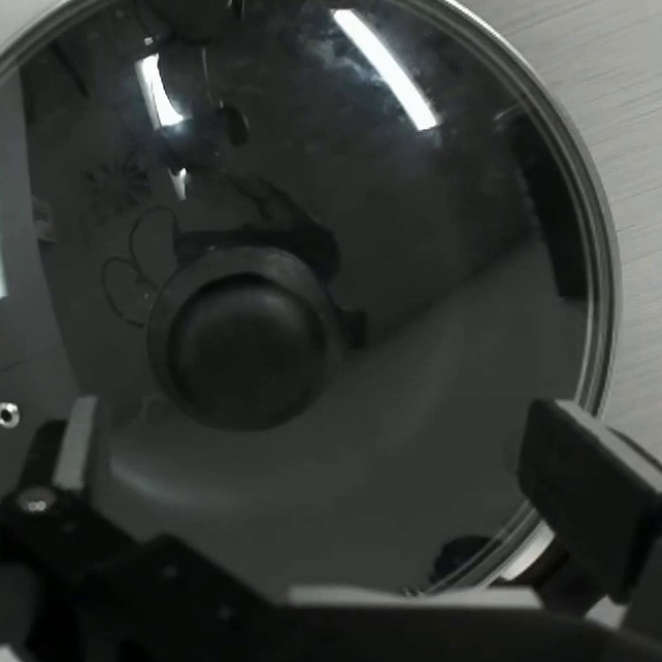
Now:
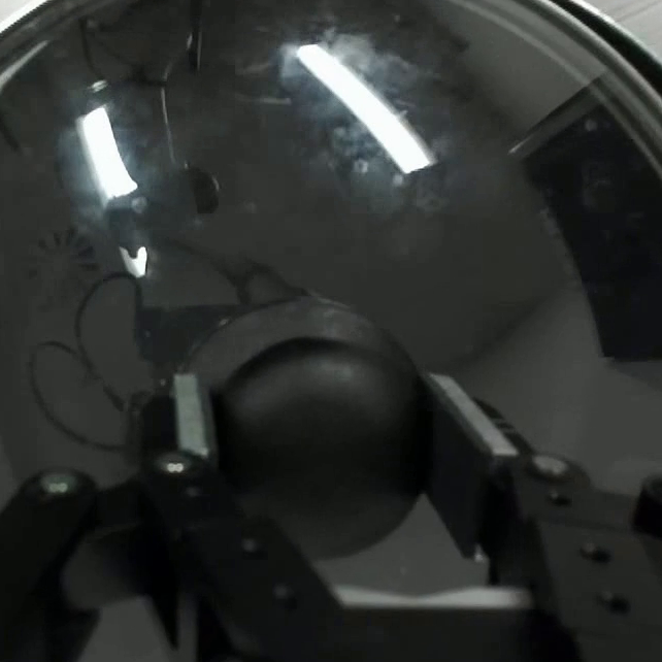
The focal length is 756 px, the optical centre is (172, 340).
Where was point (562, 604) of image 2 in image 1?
on the gripper
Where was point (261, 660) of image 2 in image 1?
on the gripper
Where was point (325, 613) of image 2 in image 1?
on the gripper
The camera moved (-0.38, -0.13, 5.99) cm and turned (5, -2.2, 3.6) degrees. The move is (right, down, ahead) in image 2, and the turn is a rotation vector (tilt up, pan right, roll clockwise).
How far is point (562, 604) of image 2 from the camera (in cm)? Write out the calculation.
In image 1: it moves with the camera, so can't triangulate
Depth by eye ≈ 8.9 cm
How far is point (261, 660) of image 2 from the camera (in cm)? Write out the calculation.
In image 1: it moves with the camera, so can't triangulate
Depth by eye ≈ 8.2 cm
